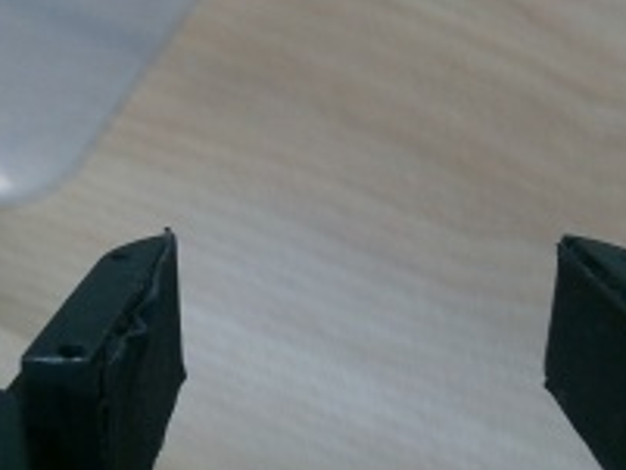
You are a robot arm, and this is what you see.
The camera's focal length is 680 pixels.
distance from camera to the spot at pixel [587, 315]?

Roughly 9.0 cm

how far away is the spot at pixel [431, 191] from the camera in this shot

Roughly 21.5 cm

How far into the scene is the spot at pixel [397, 409], counting from the camera?

Roughly 18.7 cm

What's the z-distance of the spot at pixel [403, 147] from the camera?

Roughly 22.2 cm

